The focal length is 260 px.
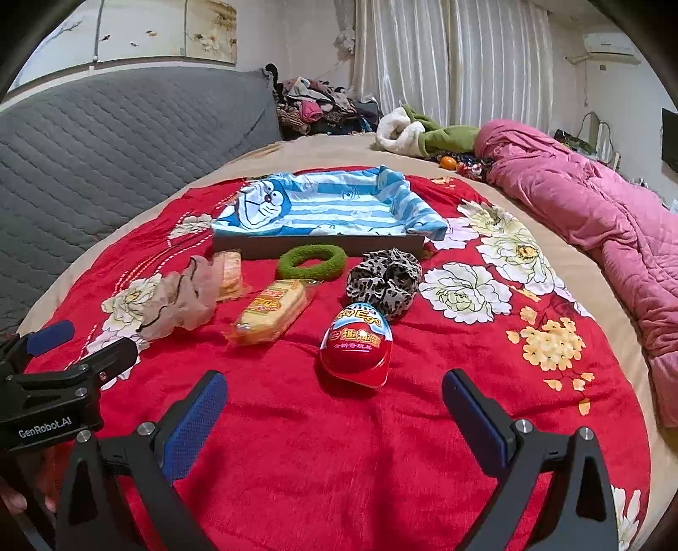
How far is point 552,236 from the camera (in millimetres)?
433

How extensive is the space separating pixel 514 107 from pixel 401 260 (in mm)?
3039

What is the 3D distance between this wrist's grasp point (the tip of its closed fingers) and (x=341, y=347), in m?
0.048

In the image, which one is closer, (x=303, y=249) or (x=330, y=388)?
(x=330, y=388)

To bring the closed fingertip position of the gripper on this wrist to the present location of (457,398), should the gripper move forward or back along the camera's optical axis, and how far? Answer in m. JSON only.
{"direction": "back", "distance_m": 0.036}

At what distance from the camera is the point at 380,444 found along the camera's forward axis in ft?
0.488

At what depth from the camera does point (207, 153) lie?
91.6cm

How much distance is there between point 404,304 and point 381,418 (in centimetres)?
10.8

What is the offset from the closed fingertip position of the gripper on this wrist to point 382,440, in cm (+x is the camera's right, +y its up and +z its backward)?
(2.9, -5.8, -2.1)

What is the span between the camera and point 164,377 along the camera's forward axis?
0.188m

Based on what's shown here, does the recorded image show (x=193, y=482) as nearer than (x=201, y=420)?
No

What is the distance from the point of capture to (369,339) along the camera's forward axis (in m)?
0.177

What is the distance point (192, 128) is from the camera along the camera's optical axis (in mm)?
799

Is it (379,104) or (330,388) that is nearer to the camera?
(330,388)

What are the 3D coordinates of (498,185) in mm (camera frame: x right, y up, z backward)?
(503, 344, -644)

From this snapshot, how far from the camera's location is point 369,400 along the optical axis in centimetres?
17.7

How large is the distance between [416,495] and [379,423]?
0.057 meters

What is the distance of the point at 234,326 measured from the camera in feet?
0.679

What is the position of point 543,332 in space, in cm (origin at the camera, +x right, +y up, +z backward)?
(21.1, -3.7, -20.2)

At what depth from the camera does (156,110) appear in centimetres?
59.2

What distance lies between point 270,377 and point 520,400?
203 millimetres

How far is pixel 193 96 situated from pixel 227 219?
948 mm

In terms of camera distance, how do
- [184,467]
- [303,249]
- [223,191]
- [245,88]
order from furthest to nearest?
[245,88] > [223,191] > [303,249] > [184,467]

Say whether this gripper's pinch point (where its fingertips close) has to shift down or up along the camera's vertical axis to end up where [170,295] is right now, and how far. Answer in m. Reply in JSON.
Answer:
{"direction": "up", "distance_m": 0.038}

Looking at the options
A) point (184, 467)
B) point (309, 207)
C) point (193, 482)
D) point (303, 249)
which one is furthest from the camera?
point (309, 207)

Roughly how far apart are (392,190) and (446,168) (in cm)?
55.3

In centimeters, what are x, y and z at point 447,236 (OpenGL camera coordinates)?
(17.6, 9.5, -38.0)
